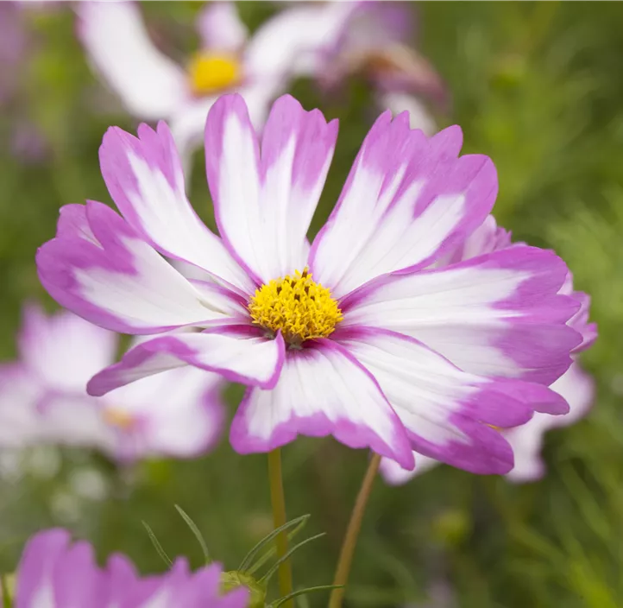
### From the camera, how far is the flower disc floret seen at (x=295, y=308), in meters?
~0.192 m

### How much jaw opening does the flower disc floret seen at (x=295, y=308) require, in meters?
~0.014 m

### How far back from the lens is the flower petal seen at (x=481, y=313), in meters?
~0.182 m

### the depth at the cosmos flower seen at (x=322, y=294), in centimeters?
~19.9 cm

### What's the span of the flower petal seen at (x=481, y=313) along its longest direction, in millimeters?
~33 mm

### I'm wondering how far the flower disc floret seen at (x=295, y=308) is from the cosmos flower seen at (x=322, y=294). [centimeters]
~0.8 cm

